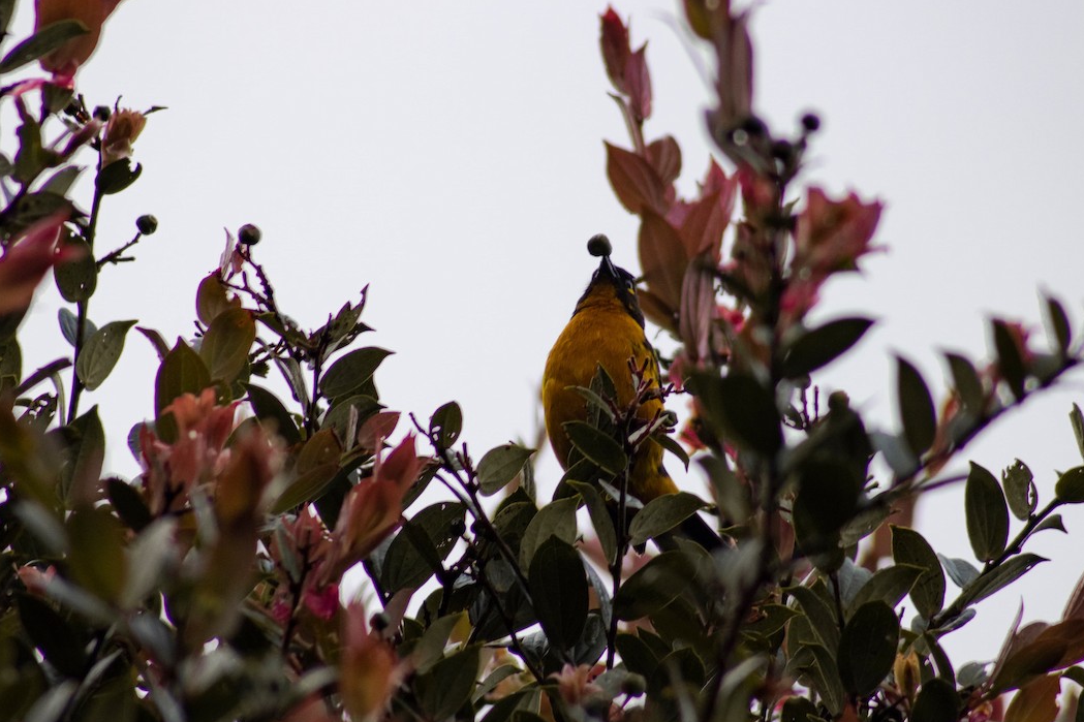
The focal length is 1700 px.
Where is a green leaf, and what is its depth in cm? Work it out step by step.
Location: (559, 591)
Edges: (553, 536), (565, 648)
Span in the image = √((565 − 553)² + (648 − 536)²) = 113 px
Actual span ≈ 5.5 cm
Depth = focal length × actual span ÷ span in the image = 1700 × 5.5 ÷ 113 = 82.7 cm
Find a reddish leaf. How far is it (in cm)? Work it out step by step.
Location: (662, 259)
Edges: (653, 213), (672, 308)
Span in the image = √((672 − 653)² + (308 − 213)²) = 97 px
Actual span ≈ 3.7 cm
Depth = focal length × actual span ÷ span in the image = 1700 × 3.7 ÷ 97 = 64.8 cm
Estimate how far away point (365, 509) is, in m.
0.67
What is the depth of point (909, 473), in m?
0.62
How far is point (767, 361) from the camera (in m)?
0.60
